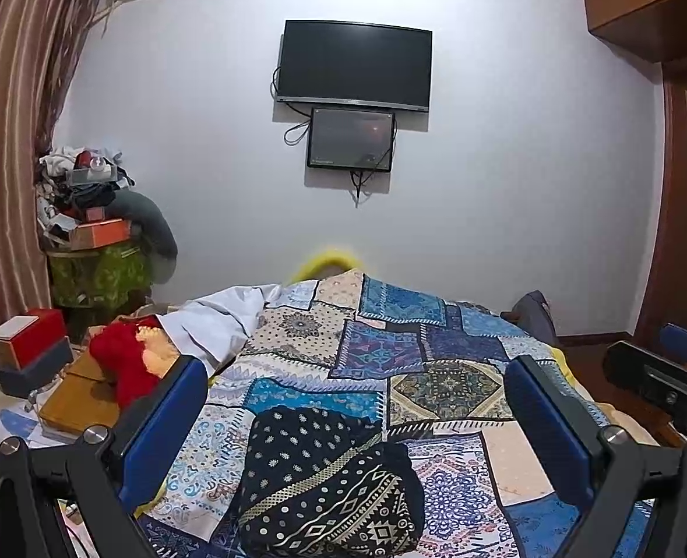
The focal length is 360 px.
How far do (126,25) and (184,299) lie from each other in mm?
1726

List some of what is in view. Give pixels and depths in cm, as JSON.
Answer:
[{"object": "dark television", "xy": [355, 63], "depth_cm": 151.6}, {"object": "patchwork bedspread", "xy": [414, 348], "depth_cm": 84.8}, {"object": "red plush toy", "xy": [128, 360], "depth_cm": 61.8}, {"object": "smaller screen", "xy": [352, 138], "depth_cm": 161.5}, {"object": "white cloth", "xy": [221, 319], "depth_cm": 90.4}, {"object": "folded dark garment", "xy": [326, 488], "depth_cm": 39.7}]

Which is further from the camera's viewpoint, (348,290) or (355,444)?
(348,290)

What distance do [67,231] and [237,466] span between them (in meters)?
1.436

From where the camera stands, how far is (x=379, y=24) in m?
1.456

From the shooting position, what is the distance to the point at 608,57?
1513 mm

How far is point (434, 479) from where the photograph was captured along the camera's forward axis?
1.486 ft

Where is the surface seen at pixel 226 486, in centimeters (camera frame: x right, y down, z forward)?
(-15.6, 27.7, 40.1)

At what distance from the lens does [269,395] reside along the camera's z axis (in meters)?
0.653

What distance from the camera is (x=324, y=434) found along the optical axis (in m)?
0.477

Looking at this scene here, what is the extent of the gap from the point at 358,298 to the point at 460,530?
766 mm

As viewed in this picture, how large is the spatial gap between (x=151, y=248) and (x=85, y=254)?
46.1cm

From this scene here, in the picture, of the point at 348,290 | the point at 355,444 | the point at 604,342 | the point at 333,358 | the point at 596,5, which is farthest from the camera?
the point at 604,342

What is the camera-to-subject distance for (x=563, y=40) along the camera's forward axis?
150.2 cm

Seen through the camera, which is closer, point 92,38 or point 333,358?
point 333,358

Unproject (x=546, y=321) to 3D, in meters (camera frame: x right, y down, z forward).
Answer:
(1.132, 0.252, 1.762)

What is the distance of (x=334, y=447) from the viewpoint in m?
0.467

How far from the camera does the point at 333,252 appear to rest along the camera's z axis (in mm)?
1847
